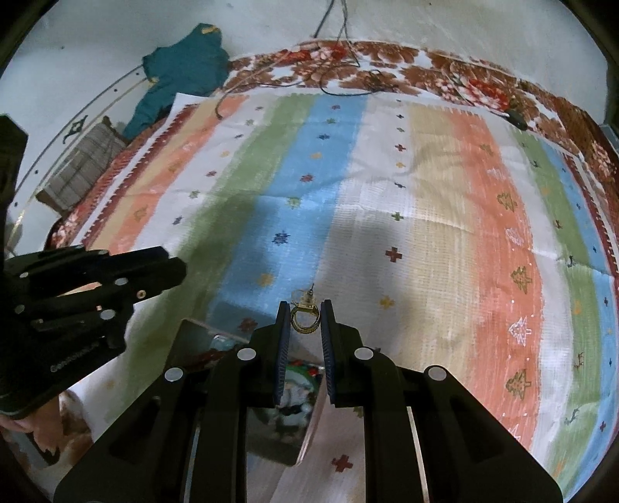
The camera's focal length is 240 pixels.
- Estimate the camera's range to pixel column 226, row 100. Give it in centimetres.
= 58.8
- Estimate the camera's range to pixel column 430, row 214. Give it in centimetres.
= 28.5
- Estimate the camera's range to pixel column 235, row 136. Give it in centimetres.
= 46.2
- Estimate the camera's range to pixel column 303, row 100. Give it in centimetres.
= 50.8
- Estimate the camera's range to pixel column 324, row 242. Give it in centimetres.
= 29.2
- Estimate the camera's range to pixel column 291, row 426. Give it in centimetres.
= 18.9
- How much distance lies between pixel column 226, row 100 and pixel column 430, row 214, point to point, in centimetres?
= 66.1
